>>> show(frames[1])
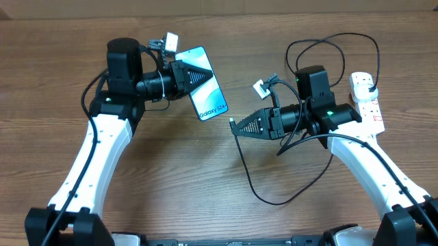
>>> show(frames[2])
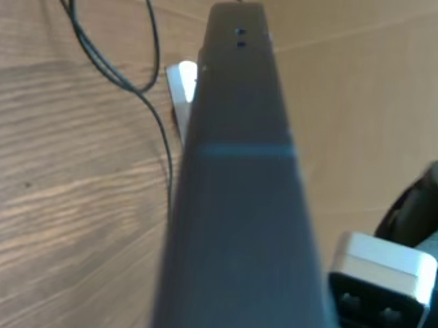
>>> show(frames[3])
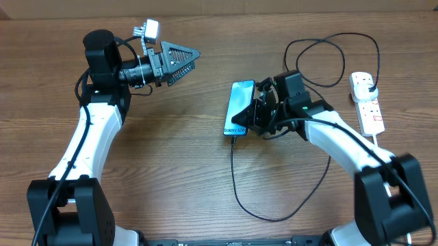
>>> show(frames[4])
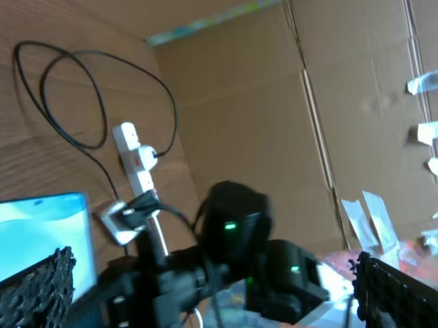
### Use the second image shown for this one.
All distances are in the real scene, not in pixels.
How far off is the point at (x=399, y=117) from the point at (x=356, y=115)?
3.5 inches

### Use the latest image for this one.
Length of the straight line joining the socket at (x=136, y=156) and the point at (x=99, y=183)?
3.8 inches

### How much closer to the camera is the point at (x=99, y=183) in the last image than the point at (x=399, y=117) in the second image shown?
13.8 inches

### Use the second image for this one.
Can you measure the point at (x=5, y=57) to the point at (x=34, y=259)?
6.9 inches

